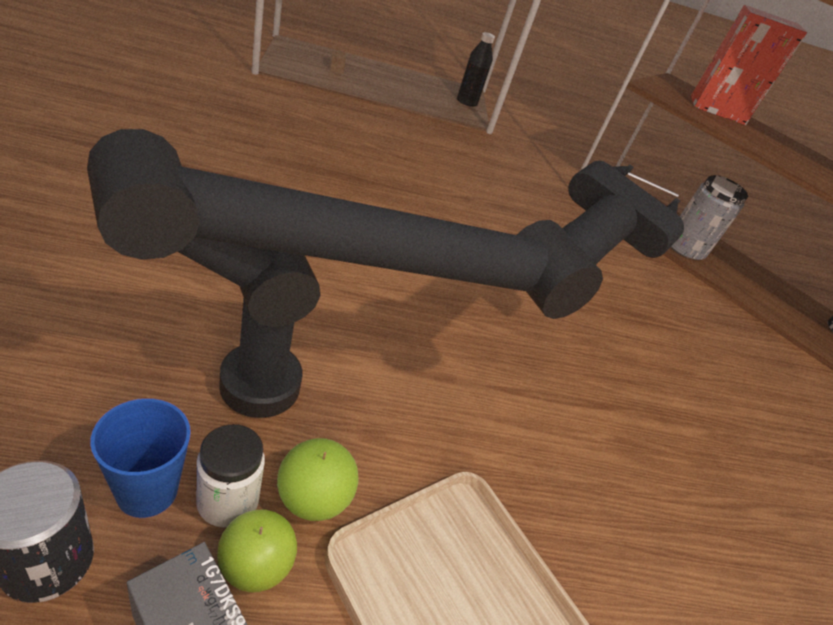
How do the can located at (42, 531) and the cup located at (141, 449) compare, which is closer to the camera? Tell me briefly.
=> The can, I think.
How far from the jar located at (228, 474) is the spot at pixel (153, 155) in metres? Tell me briefly.
=> Looks like 0.276 meters.
Compute the depth of the spot at pixel (153, 155) in camera coordinates. (Unit: metres) Tell me briefly.
=> I'd say 0.462 meters.
